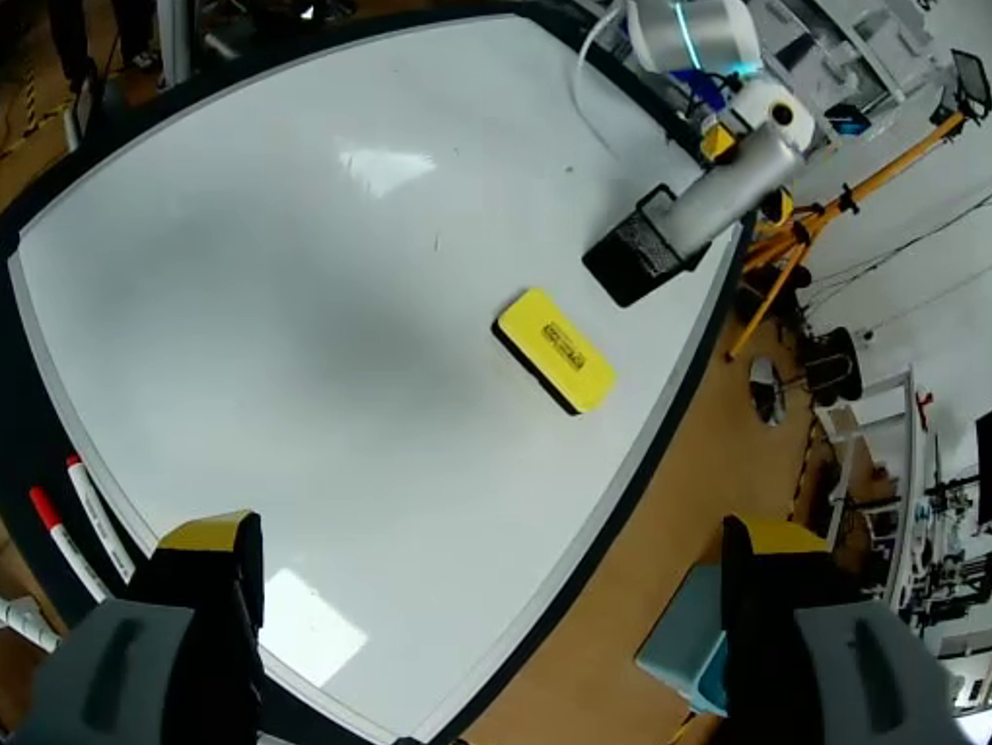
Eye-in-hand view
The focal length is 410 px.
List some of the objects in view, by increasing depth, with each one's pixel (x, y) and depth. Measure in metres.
1. silver cylinder: [765, 162], 0.240 m
2. yellow whiteboard eraser: [541, 337], 0.331 m

